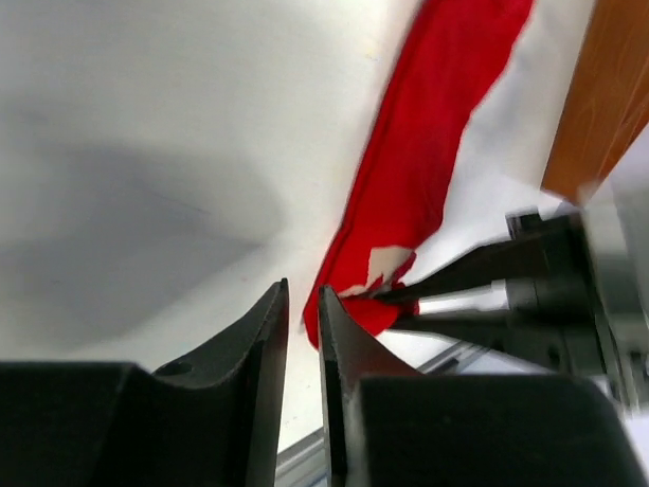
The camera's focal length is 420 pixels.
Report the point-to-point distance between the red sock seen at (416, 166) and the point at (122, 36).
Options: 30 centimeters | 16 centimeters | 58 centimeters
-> 16 centimeters
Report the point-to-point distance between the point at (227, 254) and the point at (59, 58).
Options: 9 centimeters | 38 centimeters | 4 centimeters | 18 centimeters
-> 9 centimeters
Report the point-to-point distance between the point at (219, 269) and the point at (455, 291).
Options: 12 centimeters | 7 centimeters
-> 12 centimeters
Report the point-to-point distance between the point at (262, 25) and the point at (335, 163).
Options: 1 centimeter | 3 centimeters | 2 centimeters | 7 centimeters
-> 7 centimeters
